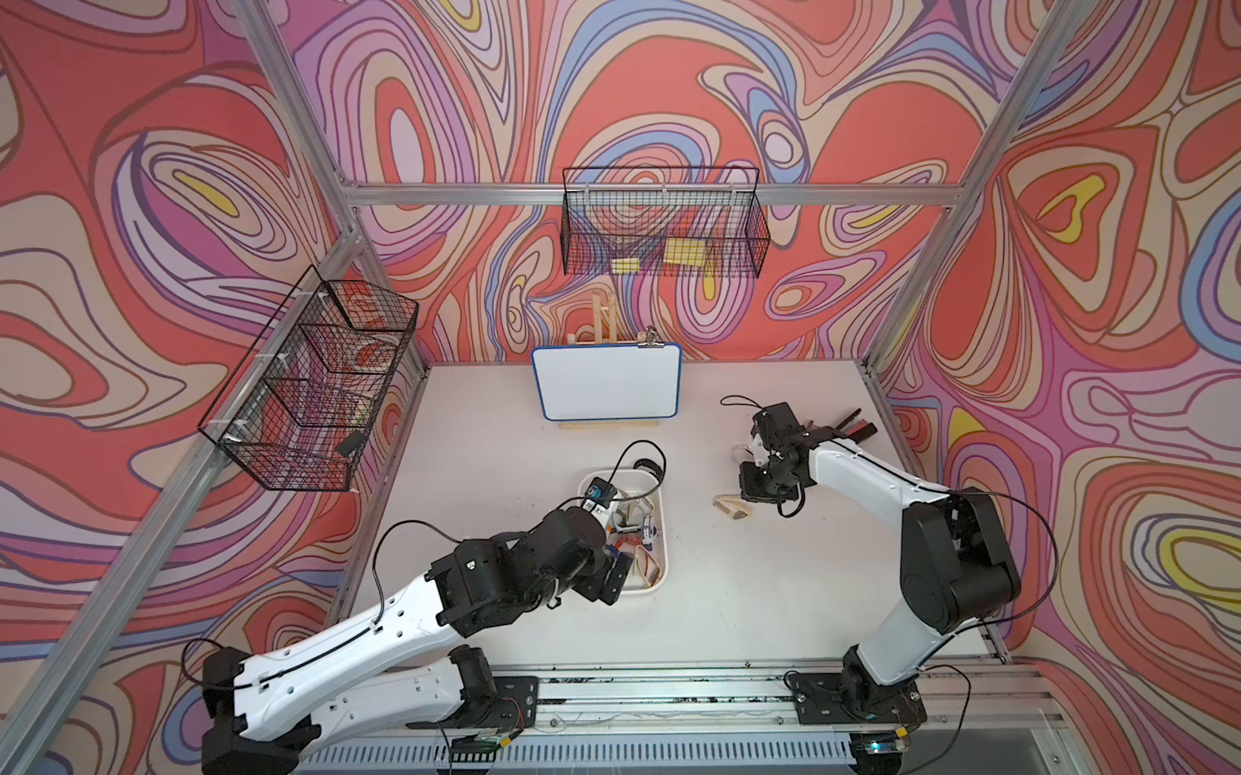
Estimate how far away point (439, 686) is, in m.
0.609
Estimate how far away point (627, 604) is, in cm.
85.7
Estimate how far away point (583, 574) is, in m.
0.531
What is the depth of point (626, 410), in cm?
104.3
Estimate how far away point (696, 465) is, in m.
1.021
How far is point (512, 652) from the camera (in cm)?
86.5
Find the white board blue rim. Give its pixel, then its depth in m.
(590, 381), 0.985 m
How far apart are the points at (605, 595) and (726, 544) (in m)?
0.374
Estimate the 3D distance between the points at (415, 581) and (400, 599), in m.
0.020
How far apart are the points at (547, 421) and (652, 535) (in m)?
0.354
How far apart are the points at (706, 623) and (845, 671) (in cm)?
23.1
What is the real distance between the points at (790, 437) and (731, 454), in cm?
35.4
